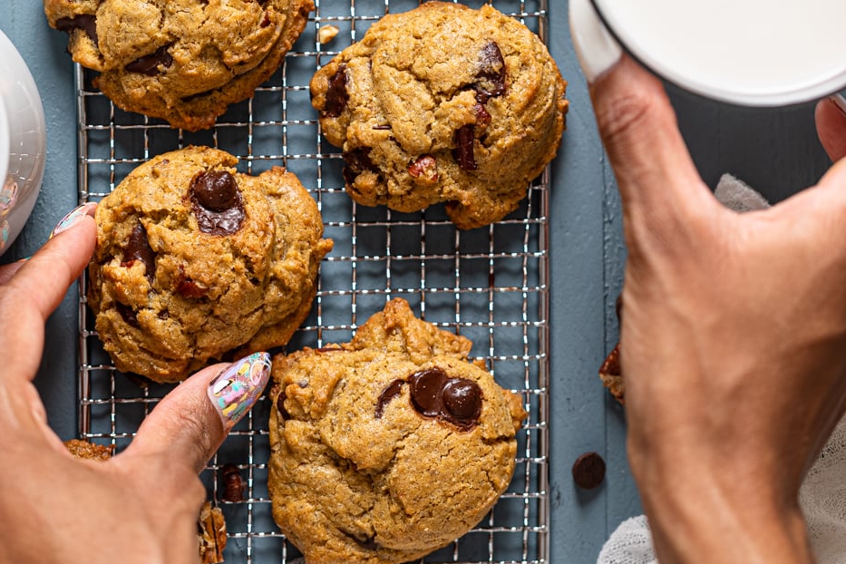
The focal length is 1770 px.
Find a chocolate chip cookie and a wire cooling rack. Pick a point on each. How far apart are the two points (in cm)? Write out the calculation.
Chocolate chip cookie: pixel (385, 446), depth ≈ 49.1 cm
Wire cooling rack: pixel (366, 240), depth ≈ 51.9 cm
Difference in the image plane ≈ 5.6 cm
Depth difference = 51.9 - 49.1 = 2.8 cm
Straight-line distance = √(difference in the image plane² + depth difference²) = √(5.6² + 2.8²) = 6.3 cm
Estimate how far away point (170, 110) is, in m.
0.501
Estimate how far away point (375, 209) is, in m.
0.519
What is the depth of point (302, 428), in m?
0.497
